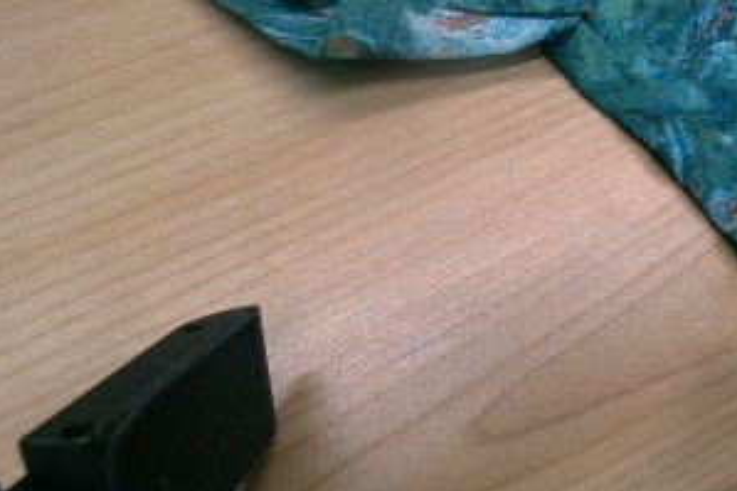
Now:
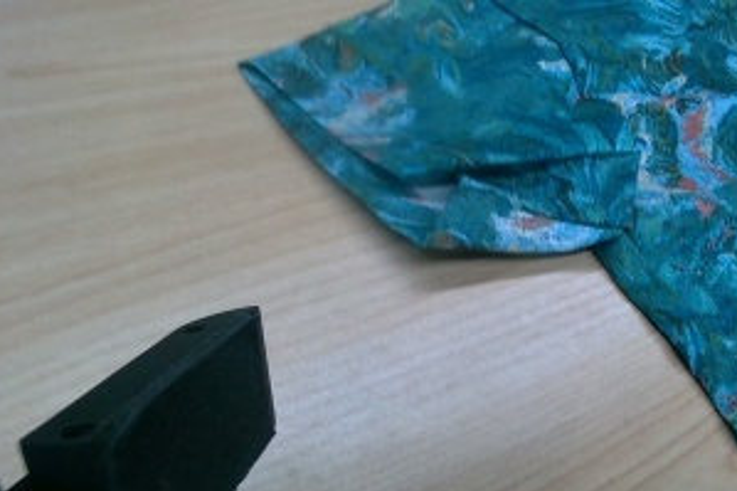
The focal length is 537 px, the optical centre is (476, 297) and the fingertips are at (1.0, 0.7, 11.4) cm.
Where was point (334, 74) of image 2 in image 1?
out of view
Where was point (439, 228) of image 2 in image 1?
[335, 29]
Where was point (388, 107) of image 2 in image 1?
out of view
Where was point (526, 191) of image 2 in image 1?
out of view
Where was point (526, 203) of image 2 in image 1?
[454, 1]
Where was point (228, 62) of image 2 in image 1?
out of view
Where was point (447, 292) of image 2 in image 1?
[364, 120]
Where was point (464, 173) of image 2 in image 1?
out of view
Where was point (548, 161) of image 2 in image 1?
out of view
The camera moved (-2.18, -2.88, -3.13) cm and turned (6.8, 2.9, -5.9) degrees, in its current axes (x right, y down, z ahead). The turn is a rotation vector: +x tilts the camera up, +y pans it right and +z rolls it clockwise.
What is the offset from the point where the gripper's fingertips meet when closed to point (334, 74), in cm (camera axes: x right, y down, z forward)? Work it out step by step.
Same point in image 1: out of view, so can't triangulate
Depth by eye ≈ 21.2 cm
Right of the camera = (x − centre x) × depth / focal length = (334 − 476) × 21.2 / 537 = -5.6 cm
Down from the camera = (y − centre y) × depth / focal length = (74 − 297) × 21.2 / 537 = -8.8 cm
Offset = (right, down, depth) − fingertips = (-5.6, -8.8, 21.2) − (1.0, 0.7, 11.4) = (-6.6, -9.5, 9.8) cm
Is that point where the fingertips would close? no
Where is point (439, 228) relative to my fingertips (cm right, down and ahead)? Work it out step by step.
Same point in image 1: (335, 29)
Lens distortion: small
With the camera's turn undone = (335, 29) rotated by (-6.8, -2.9, 5.9) degrees = (338, 88)
Parallax in y = 88 − 228 = -140 px
Pixels from centre = 88 − 297 = -209 px
Depth = (focal length × move down − pixels from centre × move ahead) / parallax = (537 × (-2.88) − (-209) × (-3.13)) / (-140) = (-1546.56 − 654.17) / (-140) = -2200.73 / (-140) = 15.7 cm
Right of the camera = (x − centre x) × depth / focal length = (439 − 476) × 15.7 / 537 = -1.1 cm
Down from the camera = (y − centre y) × depth / focal length = (228 − 297) × 15.7 / 537 = -2.0 cm
Offset = (right, down, depth) − fingertips = (-1.1, -2.0, 15.7) − (1.0, 0.7, 11.4) = (-2.1, -2.7, 4.3) cm
Is that point where the fingertips would close? no
